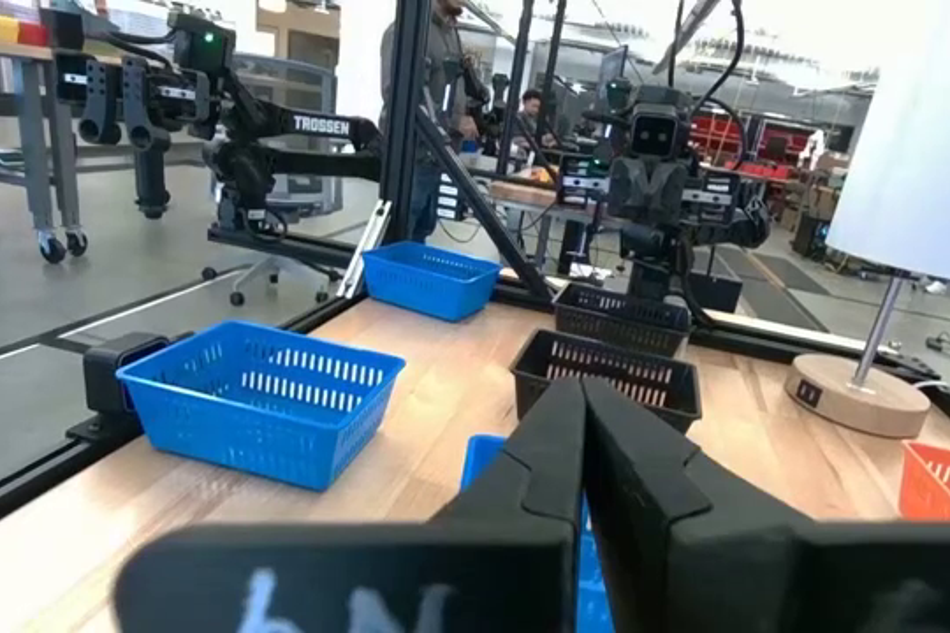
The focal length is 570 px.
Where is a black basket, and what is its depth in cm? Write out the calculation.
Position in the image: (595, 319)
Opposite edges: (554, 305), (686, 335)
Span in pixels = sqrt((686 - 554)^2 + (335 - 305)^2) = 135 px
Physical span: about 16.3 cm
Distance from the camera = focal length * physical span / span in pixels = 570 * 16.3 / 135 = 68.8 cm
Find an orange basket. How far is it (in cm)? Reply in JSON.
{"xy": [947, 493], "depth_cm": 37.6}
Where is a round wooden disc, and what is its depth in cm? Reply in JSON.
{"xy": [880, 410], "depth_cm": 58.7}
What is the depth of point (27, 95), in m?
2.502
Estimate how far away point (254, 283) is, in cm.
278.9
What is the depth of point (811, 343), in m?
0.786
